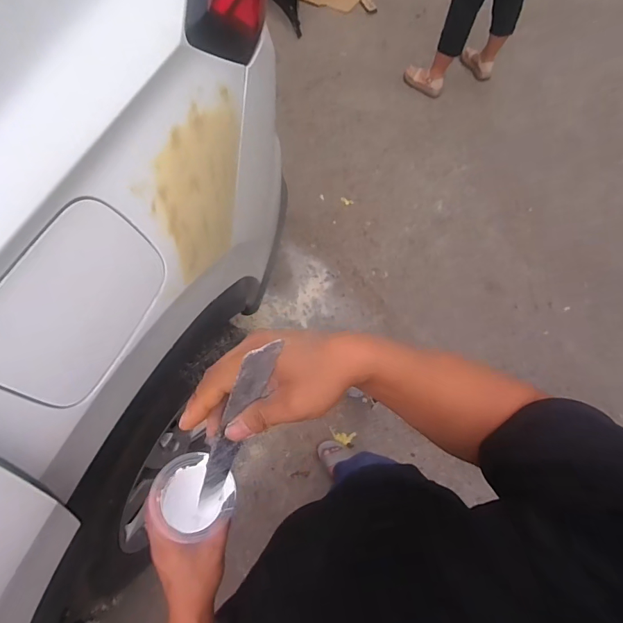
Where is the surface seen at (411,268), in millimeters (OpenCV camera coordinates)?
(425, -182, 1662)

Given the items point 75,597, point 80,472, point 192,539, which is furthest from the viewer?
point 75,597

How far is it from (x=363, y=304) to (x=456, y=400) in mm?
1267

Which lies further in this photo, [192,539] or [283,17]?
[283,17]

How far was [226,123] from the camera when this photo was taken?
626 mm

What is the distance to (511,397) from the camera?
0.348 meters

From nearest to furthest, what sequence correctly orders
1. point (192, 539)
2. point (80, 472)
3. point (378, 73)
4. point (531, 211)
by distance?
1. point (192, 539)
2. point (80, 472)
3. point (531, 211)
4. point (378, 73)

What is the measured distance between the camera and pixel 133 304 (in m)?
0.517

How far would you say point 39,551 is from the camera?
0.445 m

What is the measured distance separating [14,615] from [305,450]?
977mm

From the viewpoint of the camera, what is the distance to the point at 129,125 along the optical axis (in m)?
0.478

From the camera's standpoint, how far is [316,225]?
1763 mm

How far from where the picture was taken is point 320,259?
5.593 ft

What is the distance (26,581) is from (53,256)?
370 millimetres

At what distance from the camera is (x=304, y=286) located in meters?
1.631

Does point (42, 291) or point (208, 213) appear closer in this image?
point (42, 291)

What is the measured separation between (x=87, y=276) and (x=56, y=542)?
0.326m

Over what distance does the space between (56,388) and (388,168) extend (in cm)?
179.6

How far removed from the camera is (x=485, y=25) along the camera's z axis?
2.063 meters

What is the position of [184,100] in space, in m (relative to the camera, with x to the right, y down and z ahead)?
(-0.175, -0.291, 0.537)

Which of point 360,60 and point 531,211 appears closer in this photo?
point 531,211

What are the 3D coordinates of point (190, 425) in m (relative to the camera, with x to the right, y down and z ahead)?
(-0.086, 0.081, 0.276)

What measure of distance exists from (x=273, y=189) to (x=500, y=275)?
3.432 ft
